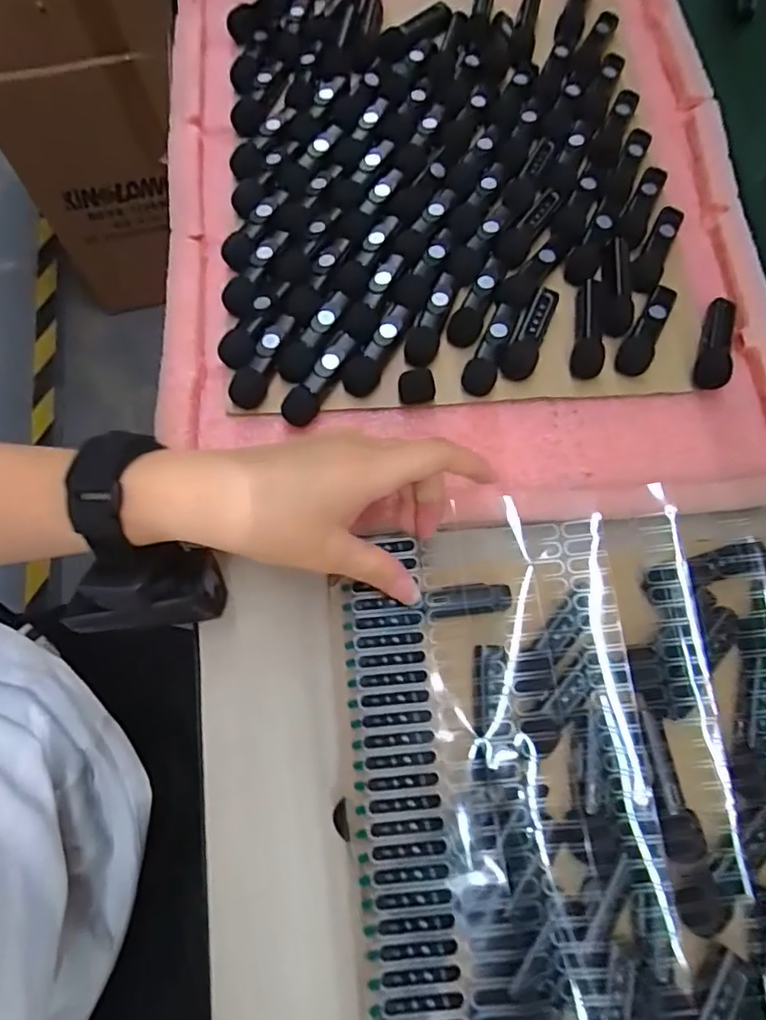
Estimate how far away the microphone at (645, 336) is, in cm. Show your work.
Edge pixels: (669, 288), (624, 376)
True span across the view: about 6.0 cm
Span in pixels = sqrt((669 - 624)^2 + (376 - 288)^2) = 99 px
Focal length: about 570 px
Distance = focal length * true span / span in pixels = 570 * 6.0 / 99 = 34.5 cm
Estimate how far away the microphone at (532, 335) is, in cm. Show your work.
Edge pixels: (553, 291), (509, 380)
True span across the view: about 6.1 cm
Span in pixels = sqrt((553 - 509)^2 + (380 - 291)^2) = 99 px
Distance = focal length * true span / span in pixels = 570 * 6.1 / 99 = 35.1 cm
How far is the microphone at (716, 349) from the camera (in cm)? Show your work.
Edge pixels: (728, 299), (708, 391)
True span across the view: about 5.7 cm
Span in pixels = sqrt((728 - 708)^2 + (391 - 299)^2) = 94 px
Distance = focal length * true span / span in pixels = 570 * 5.7 / 94 = 34.6 cm
